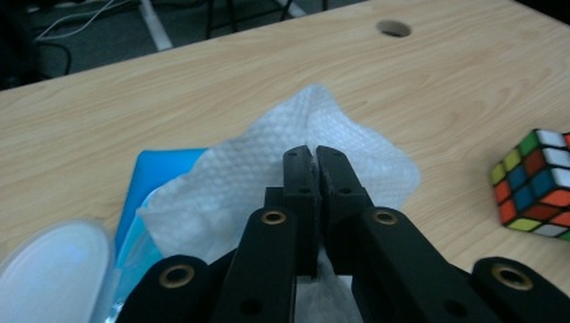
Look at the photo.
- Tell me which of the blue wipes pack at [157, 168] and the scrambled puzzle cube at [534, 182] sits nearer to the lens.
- The blue wipes pack
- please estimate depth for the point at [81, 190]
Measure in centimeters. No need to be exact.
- Approx. 24 centimeters
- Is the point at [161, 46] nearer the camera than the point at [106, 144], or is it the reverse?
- The point at [106, 144]
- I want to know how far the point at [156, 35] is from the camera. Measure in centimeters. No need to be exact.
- Approx. 143 centimeters
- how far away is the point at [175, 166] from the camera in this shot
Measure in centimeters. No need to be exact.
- Approx. 17 centimeters
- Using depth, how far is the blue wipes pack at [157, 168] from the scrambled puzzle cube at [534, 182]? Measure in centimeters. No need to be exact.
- Approx. 26 centimeters
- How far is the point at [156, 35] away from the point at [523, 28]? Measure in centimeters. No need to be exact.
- Approx. 147 centimeters
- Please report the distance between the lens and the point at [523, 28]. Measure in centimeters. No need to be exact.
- Approx. 42 centimeters
